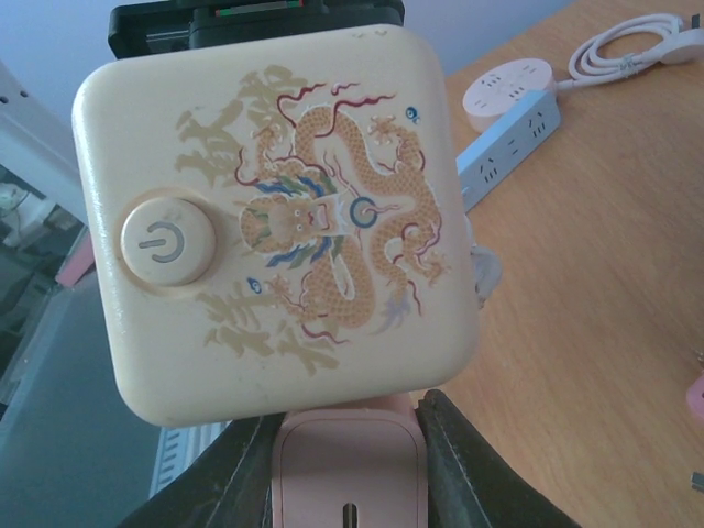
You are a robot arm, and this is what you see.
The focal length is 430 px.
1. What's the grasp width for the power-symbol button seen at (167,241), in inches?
0.5
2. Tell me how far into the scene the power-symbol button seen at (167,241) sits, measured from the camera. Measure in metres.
0.058
